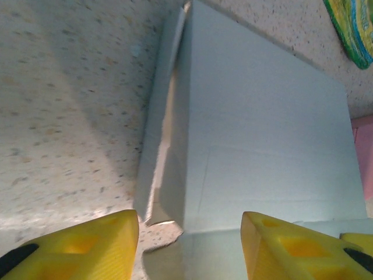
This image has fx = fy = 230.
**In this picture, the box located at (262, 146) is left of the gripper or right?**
right

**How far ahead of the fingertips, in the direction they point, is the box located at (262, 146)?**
6.2 cm

